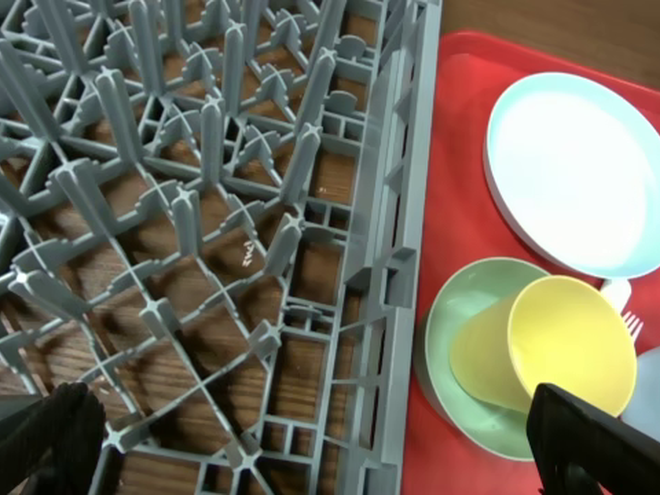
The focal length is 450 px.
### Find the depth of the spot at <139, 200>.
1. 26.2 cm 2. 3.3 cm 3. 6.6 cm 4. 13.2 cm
1

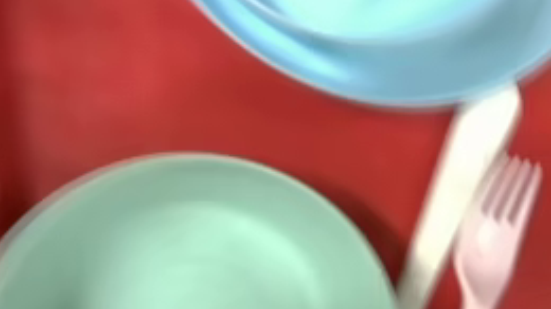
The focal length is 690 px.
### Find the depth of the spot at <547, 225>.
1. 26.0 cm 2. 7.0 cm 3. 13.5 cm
1

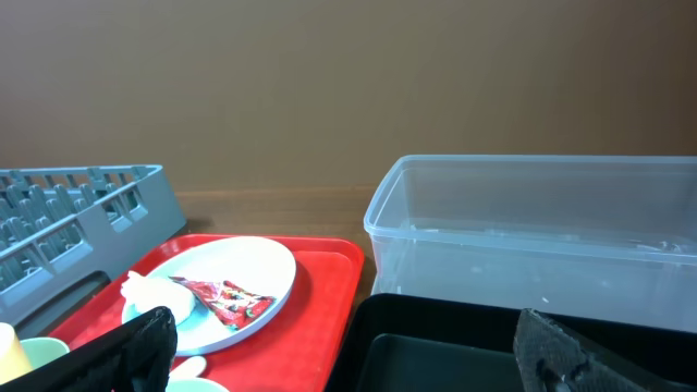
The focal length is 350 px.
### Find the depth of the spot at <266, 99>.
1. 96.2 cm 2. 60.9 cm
2

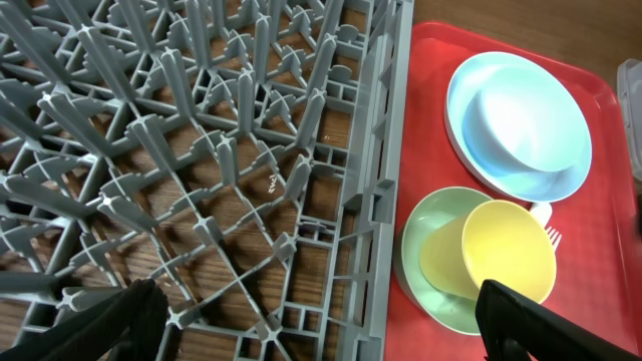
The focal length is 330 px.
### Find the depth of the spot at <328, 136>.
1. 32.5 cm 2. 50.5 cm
1

